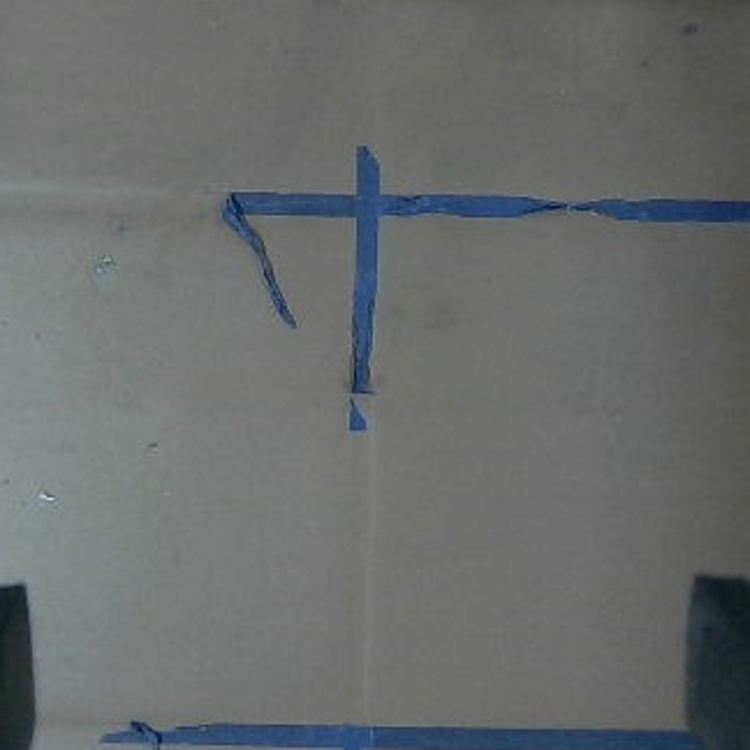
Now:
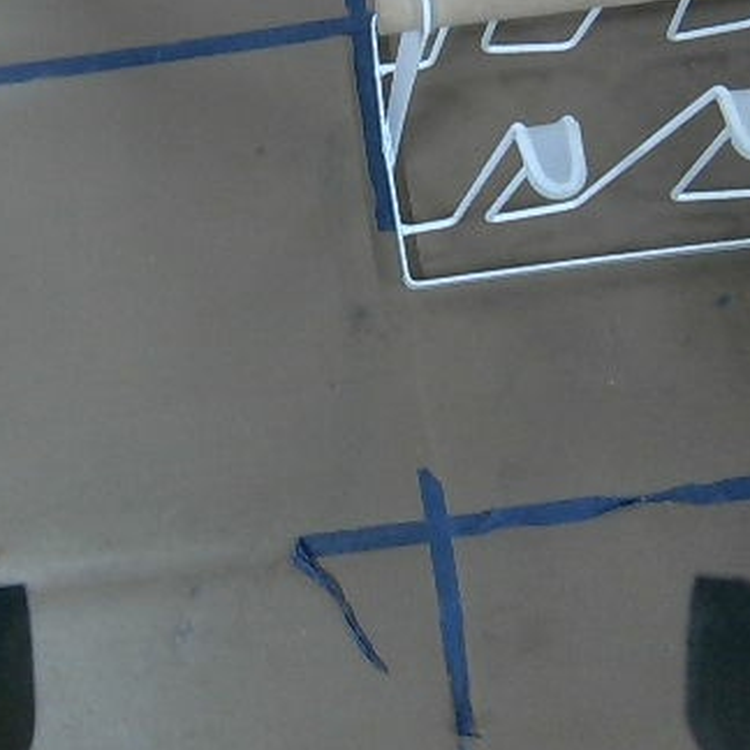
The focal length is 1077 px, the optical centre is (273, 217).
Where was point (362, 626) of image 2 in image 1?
[279, 284]
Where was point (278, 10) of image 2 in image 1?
out of view
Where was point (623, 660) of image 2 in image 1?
[519, 349]
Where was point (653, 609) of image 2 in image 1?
[557, 308]
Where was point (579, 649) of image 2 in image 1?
[481, 333]
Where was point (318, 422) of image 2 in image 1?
[267, 86]
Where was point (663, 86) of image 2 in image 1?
out of view
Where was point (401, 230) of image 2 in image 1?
out of view
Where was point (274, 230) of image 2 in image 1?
out of view
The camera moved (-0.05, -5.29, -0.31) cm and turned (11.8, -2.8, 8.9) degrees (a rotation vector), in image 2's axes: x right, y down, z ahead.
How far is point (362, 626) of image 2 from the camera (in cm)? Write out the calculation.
Match in image 1: (279, 284)
Lens distortion: small
Corrected for the turn = (279, 284) rotated by (-11.8, 2.8, -8.9) degrees = (361, 506)
Parallax in y = 506 - 626 = -120 px
Pixels from centre = 506 - 217 = 289 px
Depth = (focal length * move down - pixels from centre * move ahead) / parallax = (1077 * (-5.29) - 289 * (-0.31)) / (-120) = (-5697.33 - (-89.59)) / (-120) = -5607.74 / (-120) = 46.7 cm
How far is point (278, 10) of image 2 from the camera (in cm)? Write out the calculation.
Match in image 1: out of view, so can't triangulate
Estimated depth ≈ 53.2 cm
